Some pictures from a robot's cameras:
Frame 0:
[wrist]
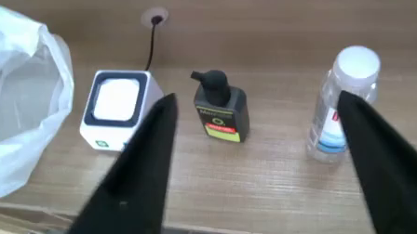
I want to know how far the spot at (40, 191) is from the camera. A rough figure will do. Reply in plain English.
Around 49 cm.
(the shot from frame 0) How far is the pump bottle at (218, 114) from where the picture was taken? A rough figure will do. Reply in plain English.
About 40 cm from the camera.
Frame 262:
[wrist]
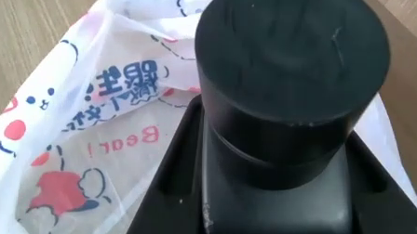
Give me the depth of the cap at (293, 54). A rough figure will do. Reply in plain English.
The cap at (293, 54) sits about 5 cm away.
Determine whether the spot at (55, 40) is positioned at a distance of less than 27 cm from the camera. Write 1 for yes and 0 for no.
0
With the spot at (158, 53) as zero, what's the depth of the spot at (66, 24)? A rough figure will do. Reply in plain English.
6 cm, approximately.
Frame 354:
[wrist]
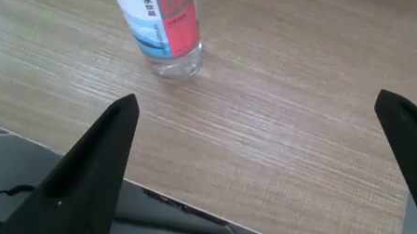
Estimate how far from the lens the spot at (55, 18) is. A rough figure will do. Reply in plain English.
It's 34 cm away.
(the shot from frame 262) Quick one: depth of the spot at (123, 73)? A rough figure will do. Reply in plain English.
Approximately 29 cm.
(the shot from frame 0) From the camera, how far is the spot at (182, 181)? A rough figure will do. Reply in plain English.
Its depth is about 46 cm.
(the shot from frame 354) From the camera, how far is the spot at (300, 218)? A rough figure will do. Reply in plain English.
Approximately 28 cm.
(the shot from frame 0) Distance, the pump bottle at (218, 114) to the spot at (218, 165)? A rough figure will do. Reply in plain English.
About 10 cm apart.
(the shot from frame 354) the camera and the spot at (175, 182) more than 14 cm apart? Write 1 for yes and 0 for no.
1
